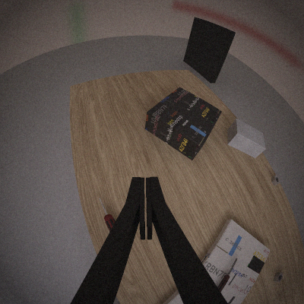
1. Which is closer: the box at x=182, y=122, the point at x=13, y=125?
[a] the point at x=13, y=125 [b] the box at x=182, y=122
b
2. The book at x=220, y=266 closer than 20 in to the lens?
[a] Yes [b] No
a
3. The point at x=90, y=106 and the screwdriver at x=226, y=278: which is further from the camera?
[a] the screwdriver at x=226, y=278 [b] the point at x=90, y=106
b
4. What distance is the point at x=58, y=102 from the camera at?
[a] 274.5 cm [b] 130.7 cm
b
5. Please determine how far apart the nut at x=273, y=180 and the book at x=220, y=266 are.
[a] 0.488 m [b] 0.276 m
b
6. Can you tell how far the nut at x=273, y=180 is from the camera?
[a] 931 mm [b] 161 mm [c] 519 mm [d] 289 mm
d
